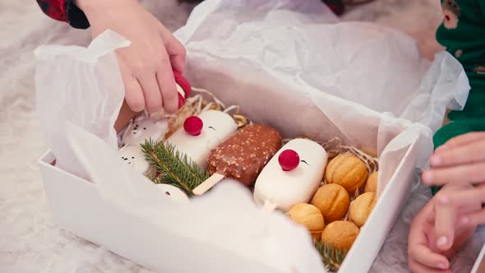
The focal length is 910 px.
what depth is the wooden popsicle stick at pixel <208, 184> at
a: 195.0 centimetres
b: 293.6 centimetres
c: 129.5 centimetres
d: 86.0 centimetres
d: 86.0 centimetres
closer one? point <338, 205> / point <343, 59>
a: point <338, 205>
b: point <343, 59>
a: point <338, 205>
Checking: how far is point <73, 71> from my camera right now?
a: 83.3 centimetres
b: 141.9 centimetres
a: 83.3 centimetres
